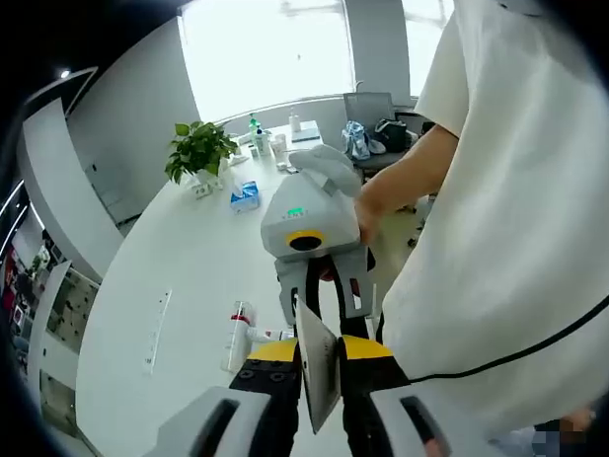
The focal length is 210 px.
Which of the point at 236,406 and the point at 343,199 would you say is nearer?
the point at 236,406

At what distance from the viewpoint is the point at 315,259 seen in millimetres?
191

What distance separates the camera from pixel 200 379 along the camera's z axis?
0.334 meters

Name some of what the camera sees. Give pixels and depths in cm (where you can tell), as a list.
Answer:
- red band (240, 318)
- white tube (236, 341): 37.2 cm
- white shirt (515, 209)
- blue pack (243, 196): 74.1 cm
- potted plant (199, 151): 78.9 cm
- white table (181, 289): 53.8 cm

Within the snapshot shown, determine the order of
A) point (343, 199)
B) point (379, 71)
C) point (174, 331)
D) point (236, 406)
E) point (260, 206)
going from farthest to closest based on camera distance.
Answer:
point (379, 71)
point (260, 206)
point (174, 331)
point (343, 199)
point (236, 406)

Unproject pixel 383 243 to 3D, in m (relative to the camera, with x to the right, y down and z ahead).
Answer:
(0.594, 0.107, 1.490)

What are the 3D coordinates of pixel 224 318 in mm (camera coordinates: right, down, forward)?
(-199, 216, 450)

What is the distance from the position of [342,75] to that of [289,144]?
1.290 m

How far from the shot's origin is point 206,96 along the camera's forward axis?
5.778ft

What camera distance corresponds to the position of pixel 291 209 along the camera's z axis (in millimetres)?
139

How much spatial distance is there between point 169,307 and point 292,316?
20.90 inches

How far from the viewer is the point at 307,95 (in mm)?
1890

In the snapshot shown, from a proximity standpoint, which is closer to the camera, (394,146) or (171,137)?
(394,146)

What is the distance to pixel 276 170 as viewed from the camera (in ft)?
3.240

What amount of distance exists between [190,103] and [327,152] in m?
2.430

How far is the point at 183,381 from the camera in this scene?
0.328 meters

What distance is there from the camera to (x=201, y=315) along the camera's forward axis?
464mm

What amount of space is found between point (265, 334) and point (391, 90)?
241.6 cm
